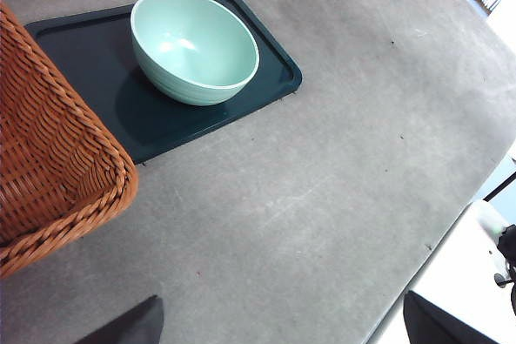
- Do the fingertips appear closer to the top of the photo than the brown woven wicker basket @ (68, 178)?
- no
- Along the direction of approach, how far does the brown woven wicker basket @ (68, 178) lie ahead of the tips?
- 18.8 centimetres
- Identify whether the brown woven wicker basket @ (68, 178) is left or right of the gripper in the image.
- left
